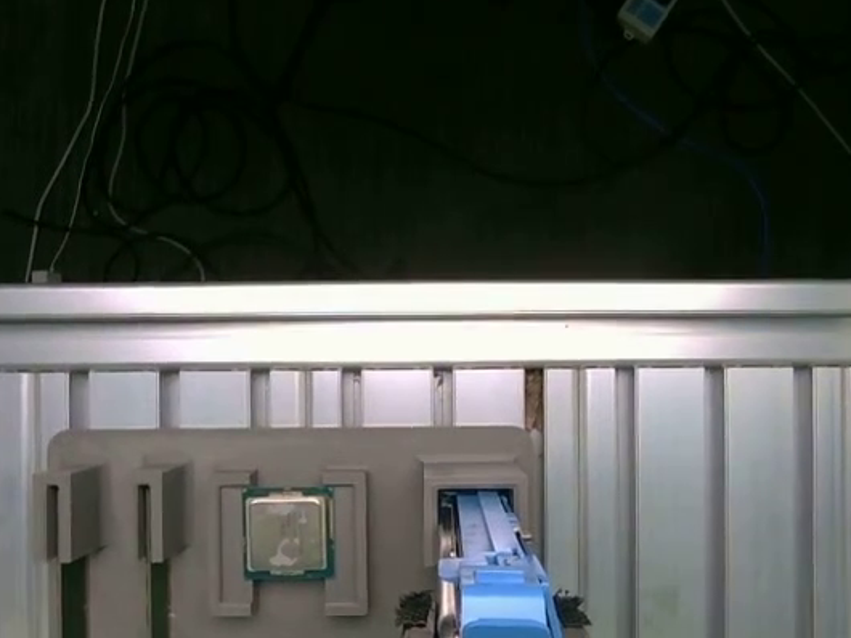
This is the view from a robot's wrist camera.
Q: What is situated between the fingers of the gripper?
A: A blue object
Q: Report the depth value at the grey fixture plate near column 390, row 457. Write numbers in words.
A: twenty-seven centimetres
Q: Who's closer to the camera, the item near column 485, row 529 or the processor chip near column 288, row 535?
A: the item near column 485, row 529
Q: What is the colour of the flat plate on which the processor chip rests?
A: The plate is grey.
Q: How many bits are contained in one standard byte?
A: Eight bits
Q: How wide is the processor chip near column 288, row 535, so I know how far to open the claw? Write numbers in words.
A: four centimetres
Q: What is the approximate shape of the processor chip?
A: The processor chip is approximately square.
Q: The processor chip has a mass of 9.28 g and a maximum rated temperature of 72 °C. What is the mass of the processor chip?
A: 9.28 g
